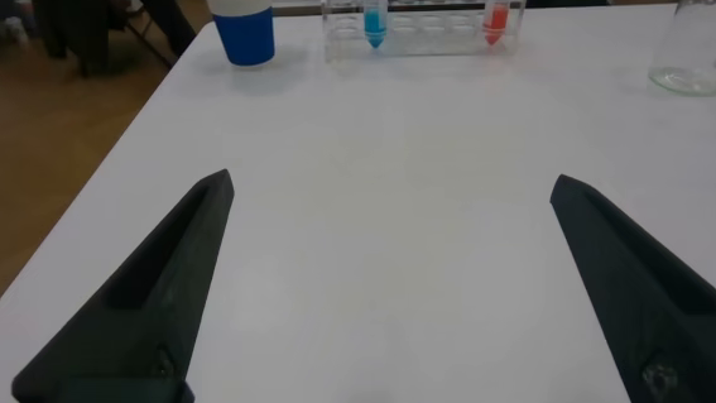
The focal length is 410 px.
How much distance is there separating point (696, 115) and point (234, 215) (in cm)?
44.9

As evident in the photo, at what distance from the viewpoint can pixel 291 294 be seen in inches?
10.47

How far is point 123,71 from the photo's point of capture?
2.178 m

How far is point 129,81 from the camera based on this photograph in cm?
208.9

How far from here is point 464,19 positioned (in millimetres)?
534

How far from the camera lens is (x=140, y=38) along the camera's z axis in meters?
2.123

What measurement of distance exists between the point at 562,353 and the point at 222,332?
0.200 m

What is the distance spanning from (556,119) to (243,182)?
1.006 feet

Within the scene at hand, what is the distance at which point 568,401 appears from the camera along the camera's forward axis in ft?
0.699

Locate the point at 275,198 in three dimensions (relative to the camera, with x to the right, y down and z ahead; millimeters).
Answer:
(-66, -2, 331)

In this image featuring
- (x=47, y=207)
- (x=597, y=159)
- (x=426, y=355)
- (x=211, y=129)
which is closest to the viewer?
(x=426, y=355)

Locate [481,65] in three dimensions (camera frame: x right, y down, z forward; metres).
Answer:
(0.150, -0.165, 0.493)

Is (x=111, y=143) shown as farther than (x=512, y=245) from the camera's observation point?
Yes

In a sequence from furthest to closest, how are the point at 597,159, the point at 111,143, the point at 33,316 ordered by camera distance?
the point at 111,143 → the point at 597,159 → the point at 33,316

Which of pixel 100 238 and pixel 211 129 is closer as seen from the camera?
pixel 100 238

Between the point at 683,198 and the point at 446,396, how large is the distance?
25.4 centimetres

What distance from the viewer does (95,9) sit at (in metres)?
1.894

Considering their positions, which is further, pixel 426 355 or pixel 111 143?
pixel 111 143

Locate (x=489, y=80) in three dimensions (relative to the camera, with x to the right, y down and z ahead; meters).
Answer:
(0.151, -0.139, 0.466)

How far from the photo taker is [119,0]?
5.488 ft

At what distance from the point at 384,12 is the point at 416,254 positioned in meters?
0.326

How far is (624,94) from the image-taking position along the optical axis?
17.11 inches
